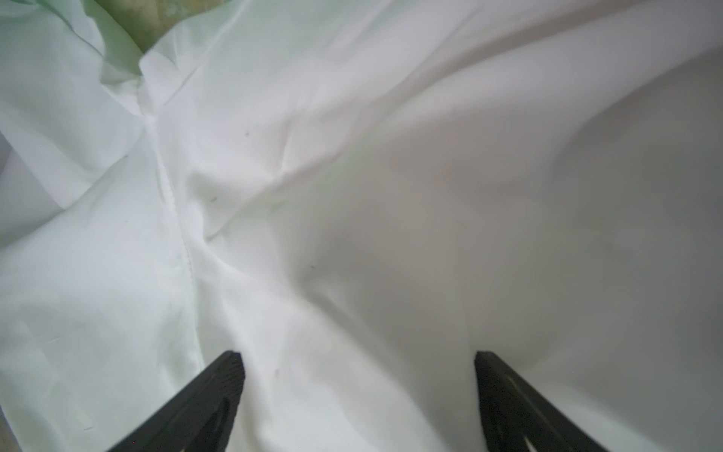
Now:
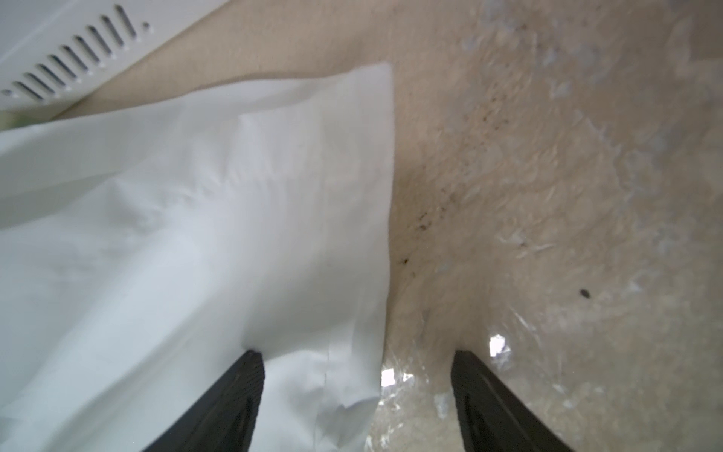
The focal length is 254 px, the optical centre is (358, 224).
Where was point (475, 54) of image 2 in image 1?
out of view
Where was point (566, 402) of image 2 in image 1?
out of view
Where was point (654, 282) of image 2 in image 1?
out of view
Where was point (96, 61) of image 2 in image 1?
out of view
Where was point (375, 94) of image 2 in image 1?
out of view
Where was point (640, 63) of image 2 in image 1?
out of view
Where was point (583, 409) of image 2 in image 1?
out of view
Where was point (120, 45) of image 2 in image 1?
out of view
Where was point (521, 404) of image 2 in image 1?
on the gripper
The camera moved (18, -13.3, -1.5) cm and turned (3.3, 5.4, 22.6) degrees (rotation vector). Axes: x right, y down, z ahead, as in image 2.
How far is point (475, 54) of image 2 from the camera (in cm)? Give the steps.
In image 1: out of view, so can't triangulate
Estimated depth ≈ 8.6 cm
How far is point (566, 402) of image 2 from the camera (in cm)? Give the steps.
In image 1: out of view, so can't triangulate
Estimated depth ≈ 9.4 cm
